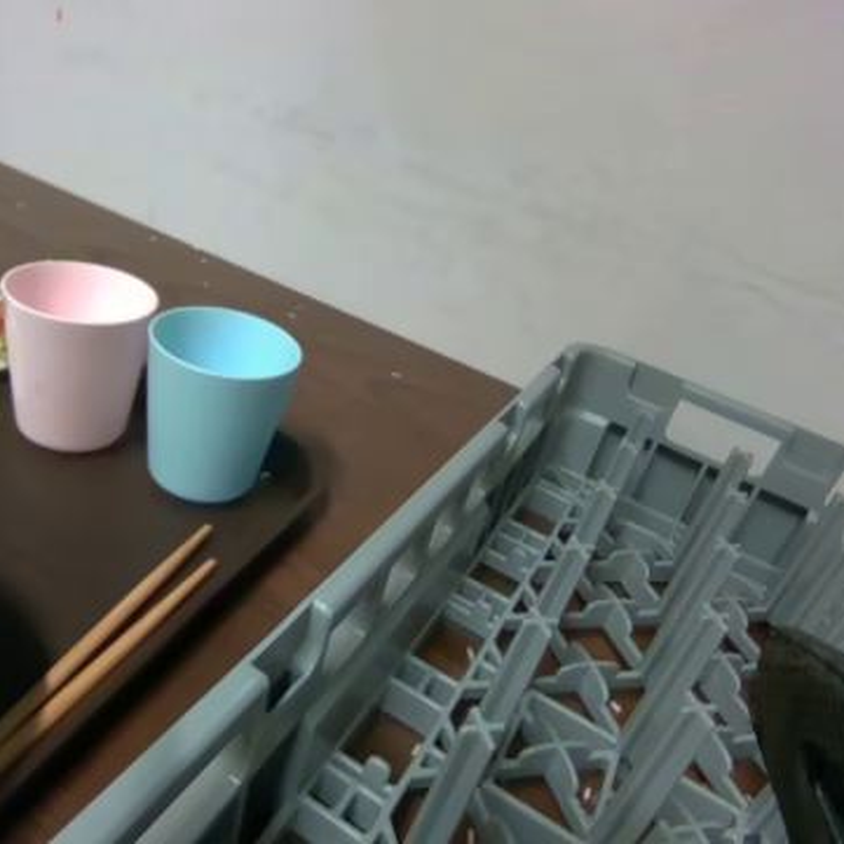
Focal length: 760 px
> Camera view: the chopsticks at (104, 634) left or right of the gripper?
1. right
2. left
2
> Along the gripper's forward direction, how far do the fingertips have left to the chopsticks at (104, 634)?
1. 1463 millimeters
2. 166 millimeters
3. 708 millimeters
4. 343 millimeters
2
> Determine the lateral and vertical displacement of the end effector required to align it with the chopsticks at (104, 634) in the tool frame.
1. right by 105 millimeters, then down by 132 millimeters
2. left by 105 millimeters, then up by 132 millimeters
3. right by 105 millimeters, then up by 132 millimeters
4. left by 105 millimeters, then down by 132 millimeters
4
